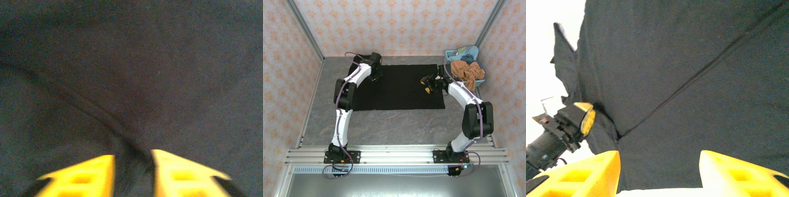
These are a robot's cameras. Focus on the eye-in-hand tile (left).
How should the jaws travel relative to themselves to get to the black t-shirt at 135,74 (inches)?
0.1 right, then 1.5 up, then 1.7 forward
